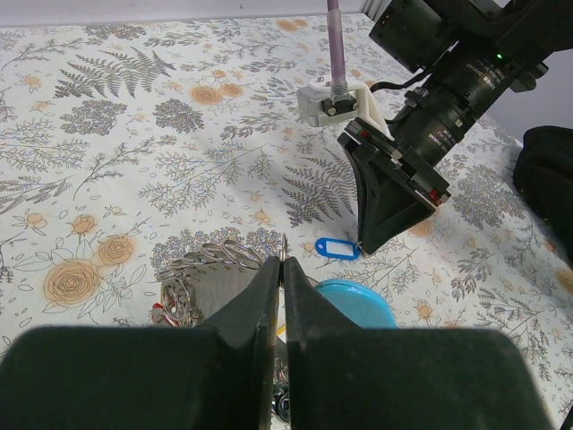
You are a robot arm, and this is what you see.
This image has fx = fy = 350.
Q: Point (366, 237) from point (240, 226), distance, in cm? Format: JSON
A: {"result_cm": 12.7}
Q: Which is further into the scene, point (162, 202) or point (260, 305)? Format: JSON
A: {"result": "point (162, 202)"}
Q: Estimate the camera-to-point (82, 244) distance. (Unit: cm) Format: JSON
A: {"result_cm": 29.3}
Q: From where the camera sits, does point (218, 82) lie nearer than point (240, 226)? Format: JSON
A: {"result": false}
